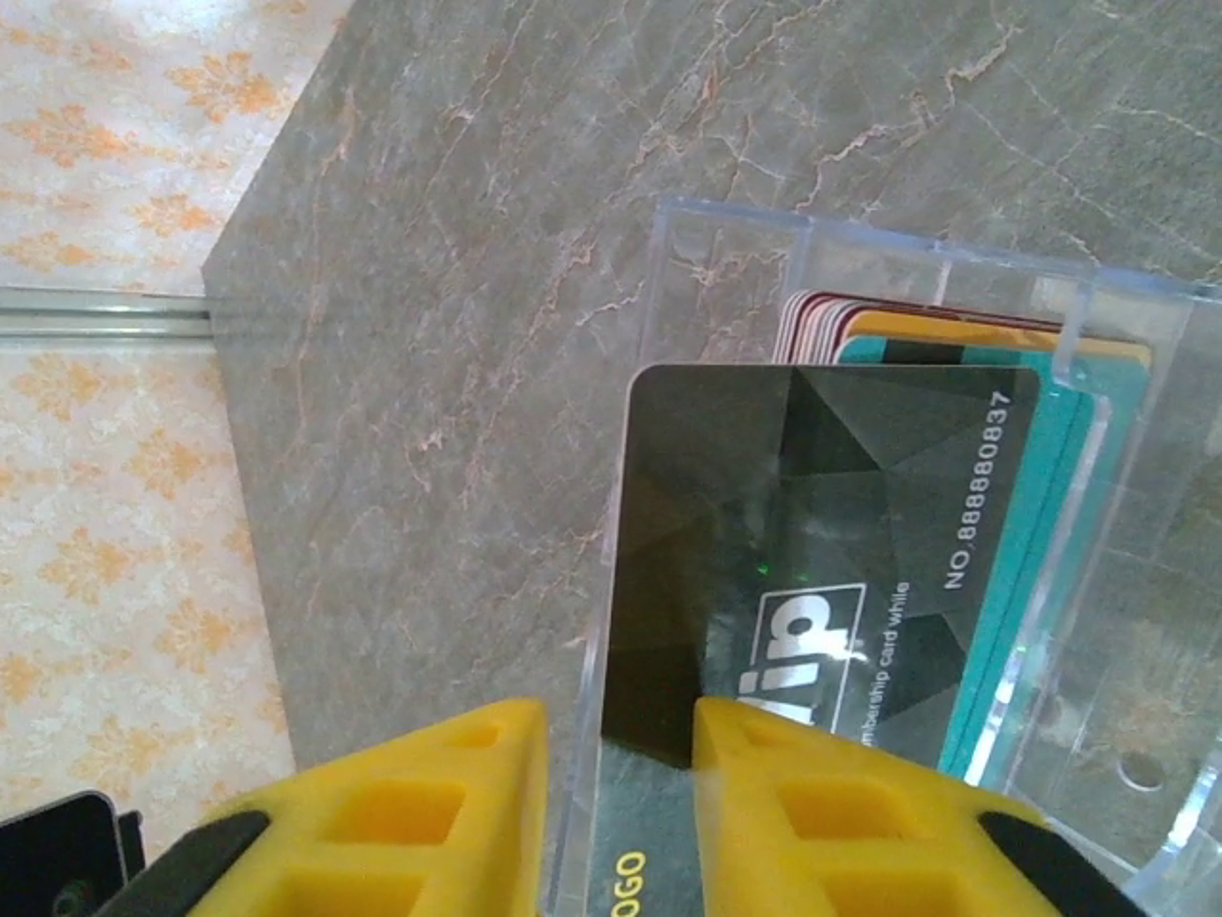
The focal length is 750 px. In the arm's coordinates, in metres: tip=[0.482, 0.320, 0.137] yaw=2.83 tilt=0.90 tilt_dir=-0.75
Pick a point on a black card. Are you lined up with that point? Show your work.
Black card: pixel (821, 537)
Spot straight below the gripper: (621, 733)
Error right in the image ≈ 0.016 m
Error up in the image ≈ 0.024 m
Image right, in the arm's axes = (cos(yaw), sin(yaw)) = (cos(2.83), sin(2.83)) = (-0.952, 0.307)
Image up, in the arm's axes = (-sin(yaw), cos(yaw)) = (-0.307, -0.952)
Move = error right × image right + error up × image up = 0.016 × (-0.952, 0.307) + 0.024 × (-0.307, -0.952) = (-0.023, -0.018) m
Goal = tip + move = (0.482, 0.320) + (-0.023, -0.018) = (0.459, 0.302) m
Distance to move = √((-0.023)² + (-0.018)²) = 0.029 m
Lined up (within 0.02 m)? 0.029 ≥ 0.02, so no
